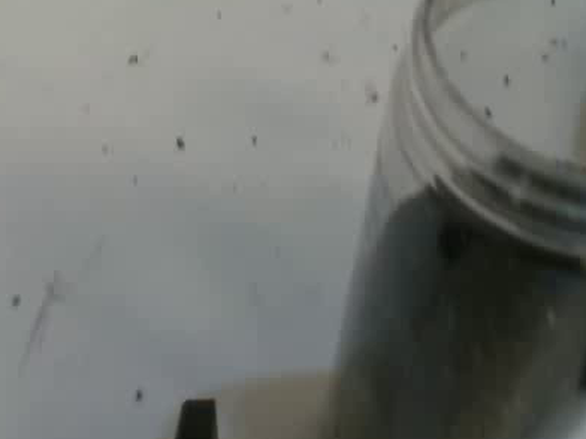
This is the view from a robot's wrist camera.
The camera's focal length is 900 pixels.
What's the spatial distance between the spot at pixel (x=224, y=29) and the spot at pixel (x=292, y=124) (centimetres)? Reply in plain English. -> As the crow flies, the spot at pixel (x=224, y=29) to the spot at pixel (x=292, y=124) is 6.1cm.
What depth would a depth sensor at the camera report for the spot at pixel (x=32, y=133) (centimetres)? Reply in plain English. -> The z-distance from the camera to the spot at pixel (x=32, y=133) is 36.4cm.
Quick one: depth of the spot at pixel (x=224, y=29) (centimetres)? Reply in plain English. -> By my estimate, the spot at pixel (x=224, y=29) is 40.2cm from the camera.
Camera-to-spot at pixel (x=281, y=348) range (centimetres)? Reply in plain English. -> The distance from the camera to the spot at pixel (x=281, y=348) is 31.2cm.
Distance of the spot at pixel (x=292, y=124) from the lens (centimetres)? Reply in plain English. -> The camera depth at the spot at pixel (x=292, y=124) is 37.2cm.
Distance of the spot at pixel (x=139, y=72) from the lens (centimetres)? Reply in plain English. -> The camera is separated from the spot at pixel (x=139, y=72) by 38.6cm.
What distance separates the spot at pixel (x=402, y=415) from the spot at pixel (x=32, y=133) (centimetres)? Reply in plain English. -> Measured in 3D, the distance from the spot at pixel (x=402, y=415) to the spot at pixel (x=32, y=133) is 21.3cm.
